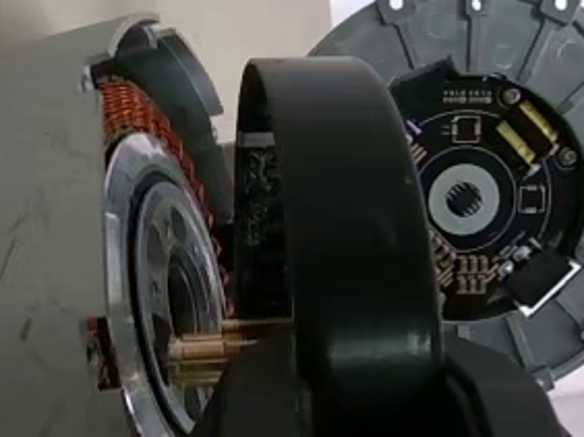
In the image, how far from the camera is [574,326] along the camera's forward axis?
170mm

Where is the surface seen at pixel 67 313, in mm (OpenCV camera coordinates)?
(-24, 10, 87)

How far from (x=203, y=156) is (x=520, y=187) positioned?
0.065 metres

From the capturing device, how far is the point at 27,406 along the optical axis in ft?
0.288

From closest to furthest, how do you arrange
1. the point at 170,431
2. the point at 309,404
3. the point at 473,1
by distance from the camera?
1. the point at 309,404
2. the point at 170,431
3. the point at 473,1

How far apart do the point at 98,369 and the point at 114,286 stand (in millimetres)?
13

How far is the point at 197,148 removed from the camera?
15.2cm

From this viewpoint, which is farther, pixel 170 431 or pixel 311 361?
pixel 170 431

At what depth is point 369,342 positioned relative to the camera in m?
0.078

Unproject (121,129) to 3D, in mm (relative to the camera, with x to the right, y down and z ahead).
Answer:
(-25, -13, 120)

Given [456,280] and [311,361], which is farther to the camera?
[456,280]

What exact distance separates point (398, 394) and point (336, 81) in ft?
0.135

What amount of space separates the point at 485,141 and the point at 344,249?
9.4 cm

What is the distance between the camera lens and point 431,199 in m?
0.168

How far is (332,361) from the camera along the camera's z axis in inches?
3.06

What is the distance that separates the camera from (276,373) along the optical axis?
0.263ft

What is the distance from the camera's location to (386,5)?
158 mm
